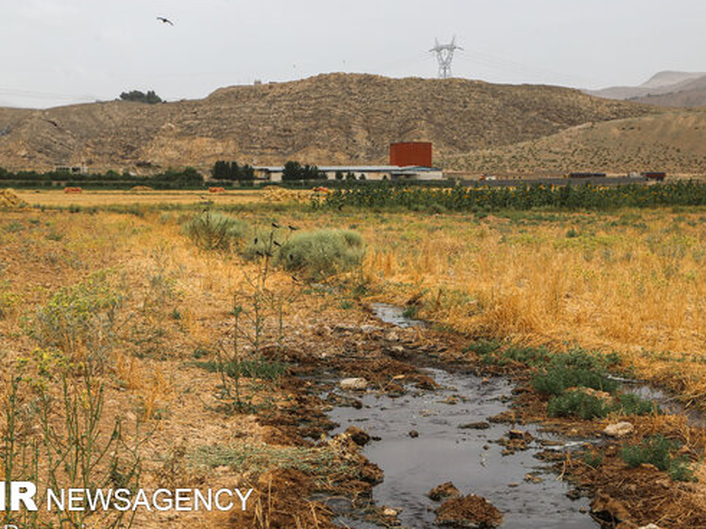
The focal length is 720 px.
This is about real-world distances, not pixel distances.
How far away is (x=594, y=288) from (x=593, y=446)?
26.3 feet

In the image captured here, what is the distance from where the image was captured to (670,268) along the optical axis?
1813 cm

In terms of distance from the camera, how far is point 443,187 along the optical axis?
252 feet

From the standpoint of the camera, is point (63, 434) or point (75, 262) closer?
point (63, 434)

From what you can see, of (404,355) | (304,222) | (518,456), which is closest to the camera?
(518,456)

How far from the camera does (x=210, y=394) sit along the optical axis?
31.6 feet

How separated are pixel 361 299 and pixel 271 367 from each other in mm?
6634

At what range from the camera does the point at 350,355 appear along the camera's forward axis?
12560 millimetres

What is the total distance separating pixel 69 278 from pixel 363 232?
1730cm

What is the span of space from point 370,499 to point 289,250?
13.7 meters

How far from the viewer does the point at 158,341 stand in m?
12.0

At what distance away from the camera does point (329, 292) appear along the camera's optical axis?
1786 cm

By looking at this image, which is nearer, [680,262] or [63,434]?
[63,434]

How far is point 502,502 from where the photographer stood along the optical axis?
23.1 ft

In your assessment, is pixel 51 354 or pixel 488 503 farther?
pixel 51 354

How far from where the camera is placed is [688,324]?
1287 centimetres

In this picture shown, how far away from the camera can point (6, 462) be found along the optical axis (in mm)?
5617

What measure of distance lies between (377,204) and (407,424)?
42282mm

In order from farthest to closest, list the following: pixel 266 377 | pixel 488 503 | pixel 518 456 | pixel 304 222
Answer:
1. pixel 304 222
2. pixel 266 377
3. pixel 518 456
4. pixel 488 503

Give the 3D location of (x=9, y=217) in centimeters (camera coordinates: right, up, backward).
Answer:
(-1946, 265, -4029)

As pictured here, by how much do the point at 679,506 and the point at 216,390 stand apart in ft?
19.0

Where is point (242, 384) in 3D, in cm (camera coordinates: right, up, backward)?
(-157, -170, -1017)

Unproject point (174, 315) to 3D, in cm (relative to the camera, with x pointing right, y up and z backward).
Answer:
(-340, -97, -1367)
